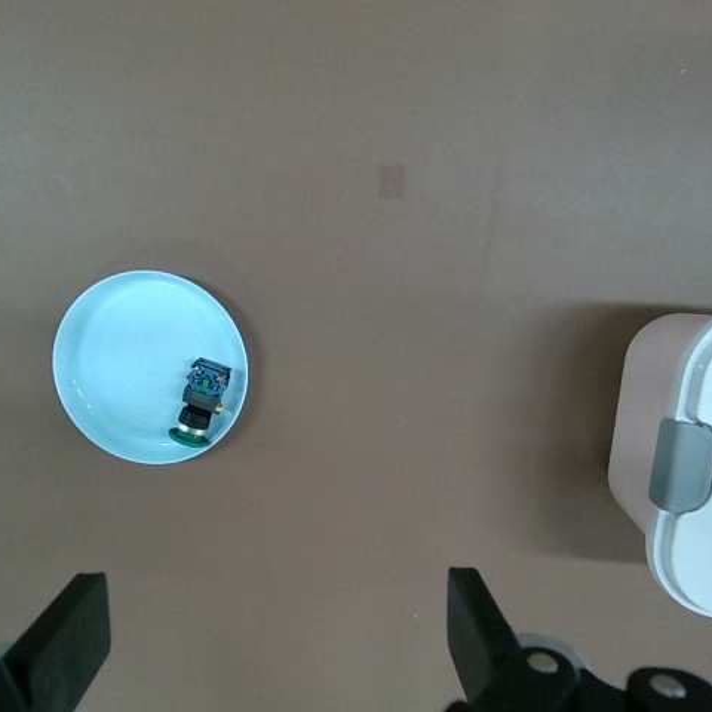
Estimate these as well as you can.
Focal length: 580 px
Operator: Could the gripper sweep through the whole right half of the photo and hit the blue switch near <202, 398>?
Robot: No
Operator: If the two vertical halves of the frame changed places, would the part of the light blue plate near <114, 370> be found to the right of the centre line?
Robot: Yes
